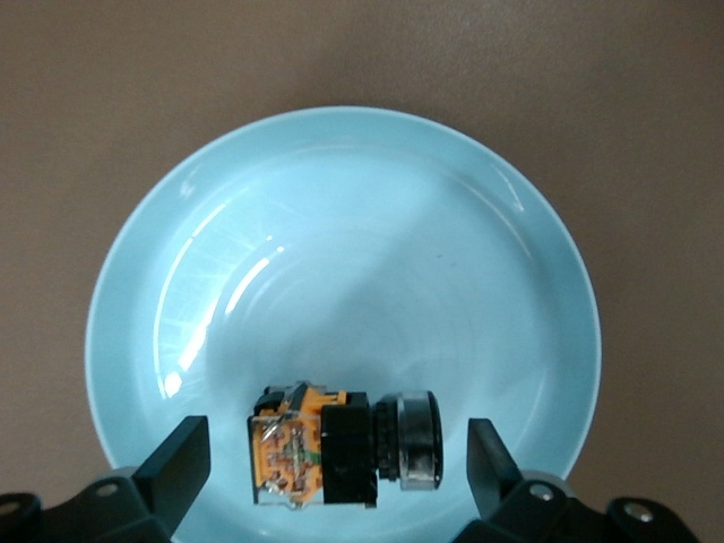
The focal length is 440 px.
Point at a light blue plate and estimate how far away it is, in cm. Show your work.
Pixel: (341, 226)
Opposite edges: (87, 325), (598, 325)
Apparent span = 598 − 87 = 511 px
Actual span ≈ 18.4 cm
Distance = focal length × actual span ÷ apparent span = 440 × 18.4 ÷ 511 = 15.8 cm
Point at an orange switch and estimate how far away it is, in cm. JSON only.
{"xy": [307, 456], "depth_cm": 15.1}
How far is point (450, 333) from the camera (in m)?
0.17
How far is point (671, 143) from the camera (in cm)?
17.2
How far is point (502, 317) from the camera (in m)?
0.17
